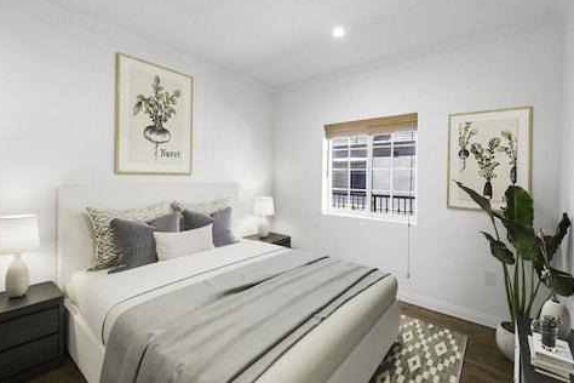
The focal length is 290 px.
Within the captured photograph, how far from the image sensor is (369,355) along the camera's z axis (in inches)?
73.6

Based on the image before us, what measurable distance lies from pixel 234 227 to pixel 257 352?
2.42 m

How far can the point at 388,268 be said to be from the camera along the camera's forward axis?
326 cm

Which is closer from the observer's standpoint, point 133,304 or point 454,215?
point 133,304

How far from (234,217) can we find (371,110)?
2.13 metres

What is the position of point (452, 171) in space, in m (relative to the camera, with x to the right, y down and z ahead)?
(1.63, -0.20, 2.72)

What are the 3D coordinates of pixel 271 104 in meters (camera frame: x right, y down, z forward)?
(-0.22, -1.33, 4.29)

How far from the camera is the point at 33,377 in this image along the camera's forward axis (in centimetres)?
206

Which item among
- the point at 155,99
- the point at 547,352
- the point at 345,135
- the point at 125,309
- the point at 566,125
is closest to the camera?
the point at 547,352

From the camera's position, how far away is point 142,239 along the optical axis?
242cm

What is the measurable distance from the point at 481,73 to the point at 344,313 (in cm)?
248

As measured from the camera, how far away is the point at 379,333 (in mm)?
2002

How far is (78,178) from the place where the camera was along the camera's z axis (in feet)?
8.36

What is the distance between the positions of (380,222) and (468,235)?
0.89 m

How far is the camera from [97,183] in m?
2.65

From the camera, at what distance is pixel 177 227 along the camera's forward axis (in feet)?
8.95

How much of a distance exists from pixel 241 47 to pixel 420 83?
1.93m

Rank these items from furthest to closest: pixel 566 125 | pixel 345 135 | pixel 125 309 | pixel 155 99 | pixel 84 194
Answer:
pixel 345 135, pixel 155 99, pixel 84 194, pixel 566 125, pixel 125 309

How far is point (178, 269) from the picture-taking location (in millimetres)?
2263

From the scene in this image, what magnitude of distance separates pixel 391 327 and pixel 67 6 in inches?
142

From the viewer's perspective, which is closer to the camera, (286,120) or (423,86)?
(423,86)

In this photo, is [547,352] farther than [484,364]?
No

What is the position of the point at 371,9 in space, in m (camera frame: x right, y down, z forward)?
(0.68, -1.47, 2.18)
